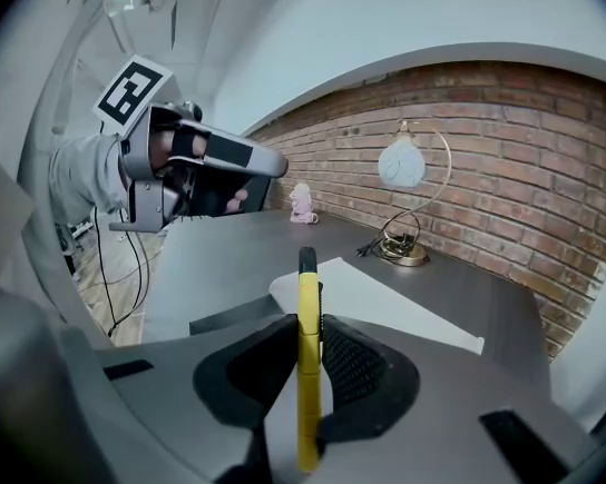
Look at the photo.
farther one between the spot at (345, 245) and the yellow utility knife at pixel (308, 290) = The spot at (345, 245)
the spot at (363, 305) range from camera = 0.192 meters
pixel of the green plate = Not in this picture
